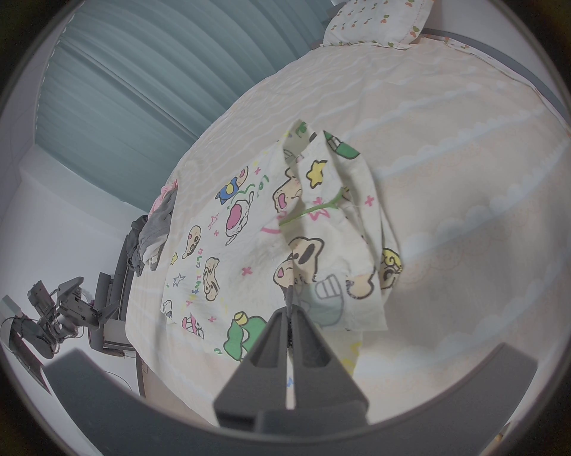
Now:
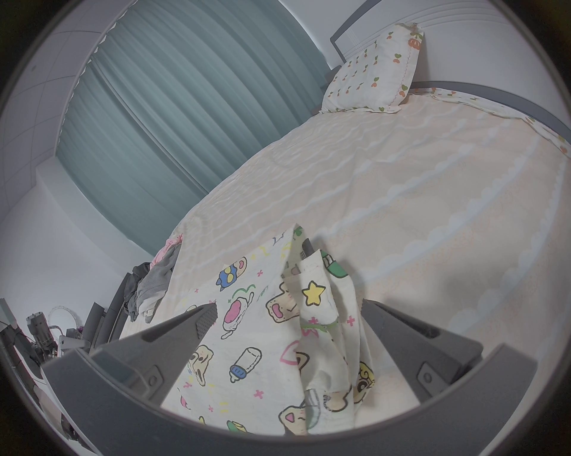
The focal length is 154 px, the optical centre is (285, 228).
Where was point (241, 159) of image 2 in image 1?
[234, 99]
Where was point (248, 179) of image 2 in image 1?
[243, 113]
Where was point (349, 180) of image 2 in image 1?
[358, 98]
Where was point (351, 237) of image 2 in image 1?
[363, 142]
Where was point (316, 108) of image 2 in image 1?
[316, 42]
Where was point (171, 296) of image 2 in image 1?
[173, 236]
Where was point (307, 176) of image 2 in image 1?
[311, 99]
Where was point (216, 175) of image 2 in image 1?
[207, 119]
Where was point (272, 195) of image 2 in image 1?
[273, 119]
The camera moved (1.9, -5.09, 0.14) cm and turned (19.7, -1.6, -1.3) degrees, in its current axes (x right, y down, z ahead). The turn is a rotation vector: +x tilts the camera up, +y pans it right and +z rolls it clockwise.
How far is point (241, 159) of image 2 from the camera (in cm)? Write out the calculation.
Match in image 1: (234, 99)
Lens distortion: too large to triangulate
Depth ≈ 138.8 cm
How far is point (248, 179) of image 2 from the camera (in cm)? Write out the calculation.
Match in image 1: (243, 113)
Lens distortion: too large to triangulate
Depth ≈ 68.5 cm
